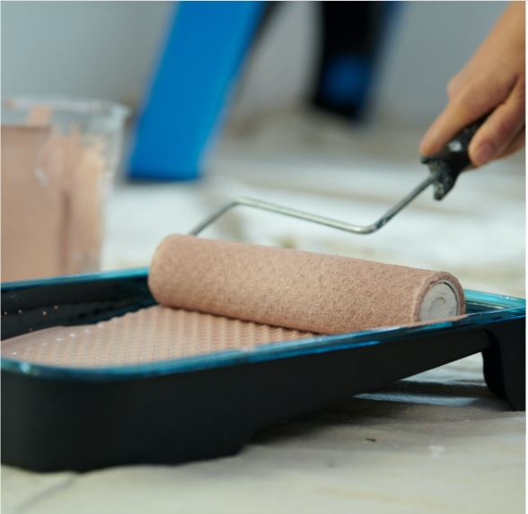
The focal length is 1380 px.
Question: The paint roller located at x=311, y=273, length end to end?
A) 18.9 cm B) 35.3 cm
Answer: A)

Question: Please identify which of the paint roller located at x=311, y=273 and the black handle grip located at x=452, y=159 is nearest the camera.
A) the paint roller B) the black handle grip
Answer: A)

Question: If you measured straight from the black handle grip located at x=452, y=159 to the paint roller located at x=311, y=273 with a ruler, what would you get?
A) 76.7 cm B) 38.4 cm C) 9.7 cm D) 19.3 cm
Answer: D)

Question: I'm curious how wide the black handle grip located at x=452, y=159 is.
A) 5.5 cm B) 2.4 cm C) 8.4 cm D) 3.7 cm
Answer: B)

